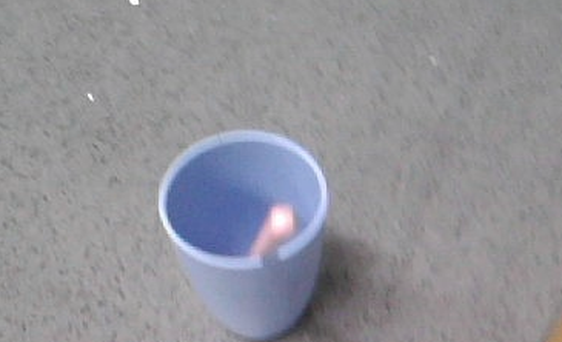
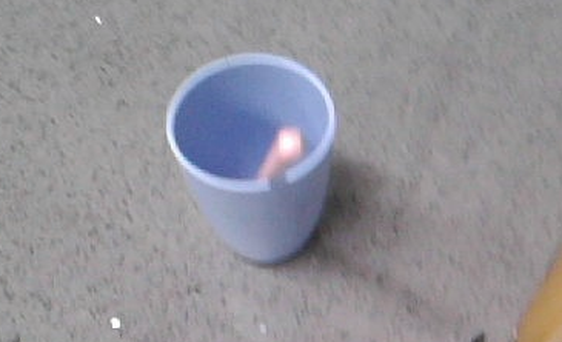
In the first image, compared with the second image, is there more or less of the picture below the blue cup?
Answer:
less
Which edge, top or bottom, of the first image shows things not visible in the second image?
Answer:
top
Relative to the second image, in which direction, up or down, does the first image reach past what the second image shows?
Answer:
up
